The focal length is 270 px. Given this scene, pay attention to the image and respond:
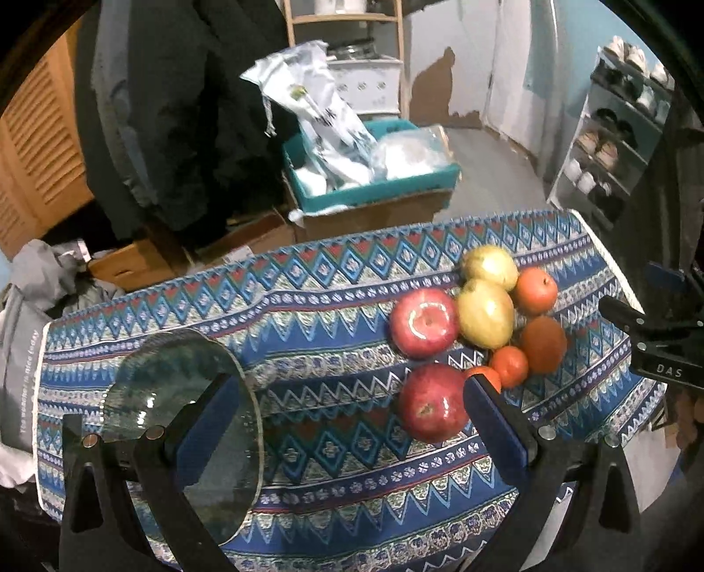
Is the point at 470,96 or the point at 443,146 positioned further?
the point at 470,96

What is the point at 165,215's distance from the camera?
45.0 centimetres

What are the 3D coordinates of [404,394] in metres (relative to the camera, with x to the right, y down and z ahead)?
(0.046, 0.083, 0.217)

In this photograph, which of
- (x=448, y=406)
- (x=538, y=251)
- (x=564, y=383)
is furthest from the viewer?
(x=538, y=251)

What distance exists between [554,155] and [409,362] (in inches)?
58.43

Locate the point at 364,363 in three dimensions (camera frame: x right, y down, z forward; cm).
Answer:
(1.5, 6.9, 27.4)

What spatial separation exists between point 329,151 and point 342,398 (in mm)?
462

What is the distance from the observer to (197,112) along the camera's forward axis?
355mm

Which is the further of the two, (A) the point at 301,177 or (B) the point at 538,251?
(A) the point at 301,177

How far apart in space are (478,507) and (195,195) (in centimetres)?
66.7

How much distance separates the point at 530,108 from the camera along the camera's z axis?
3.471 feet

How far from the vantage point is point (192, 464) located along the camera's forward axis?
0.206ft

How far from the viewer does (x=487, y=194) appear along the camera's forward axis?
1035 millimetres

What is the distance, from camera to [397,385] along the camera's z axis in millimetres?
265

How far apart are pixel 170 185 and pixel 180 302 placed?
10.44 inches

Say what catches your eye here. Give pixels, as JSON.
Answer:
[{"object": "green glass bowl", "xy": [158, 374]}]

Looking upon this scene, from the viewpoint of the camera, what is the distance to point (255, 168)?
0.54 m

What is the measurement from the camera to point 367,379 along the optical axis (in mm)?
265
